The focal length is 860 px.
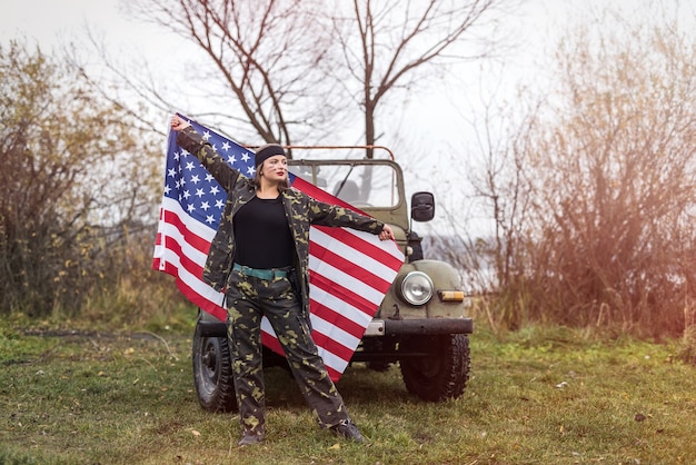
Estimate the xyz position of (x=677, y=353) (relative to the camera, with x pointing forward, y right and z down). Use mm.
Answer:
(8891, 3411, 1248)

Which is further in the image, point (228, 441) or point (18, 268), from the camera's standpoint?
point (18, 268)

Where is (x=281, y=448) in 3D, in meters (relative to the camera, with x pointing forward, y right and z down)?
(5.14, -0.40, 1.29)

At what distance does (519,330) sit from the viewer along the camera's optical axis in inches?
427

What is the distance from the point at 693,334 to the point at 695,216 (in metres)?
2.09

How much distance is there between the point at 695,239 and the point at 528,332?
89.2 inches

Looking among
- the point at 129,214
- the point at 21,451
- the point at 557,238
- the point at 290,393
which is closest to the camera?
the point at 21,451

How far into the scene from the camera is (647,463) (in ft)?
15.9

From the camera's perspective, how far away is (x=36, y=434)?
5.46 m

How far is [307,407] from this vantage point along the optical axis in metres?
6.51

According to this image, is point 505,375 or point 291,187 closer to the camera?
point 291,187

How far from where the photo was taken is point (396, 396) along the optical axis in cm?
714

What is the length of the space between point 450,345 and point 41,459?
3.11 metres

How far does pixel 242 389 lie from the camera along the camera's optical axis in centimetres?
533

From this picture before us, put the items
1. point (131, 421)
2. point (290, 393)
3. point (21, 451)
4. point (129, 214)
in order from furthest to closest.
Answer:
point (129, 214)
point (290, 393)
point (131, 421)
point (21, 451)

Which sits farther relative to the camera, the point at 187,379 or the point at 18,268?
the point at 18,268

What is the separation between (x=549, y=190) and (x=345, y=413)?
6.95m

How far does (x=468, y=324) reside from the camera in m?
6.22

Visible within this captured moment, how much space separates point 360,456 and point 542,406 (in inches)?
88.0

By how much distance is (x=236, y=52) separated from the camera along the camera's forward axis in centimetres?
1320

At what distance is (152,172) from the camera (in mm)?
14203

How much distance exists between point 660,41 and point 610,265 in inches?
125

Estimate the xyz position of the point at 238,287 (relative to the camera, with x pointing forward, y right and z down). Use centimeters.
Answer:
(526, -67, 34)
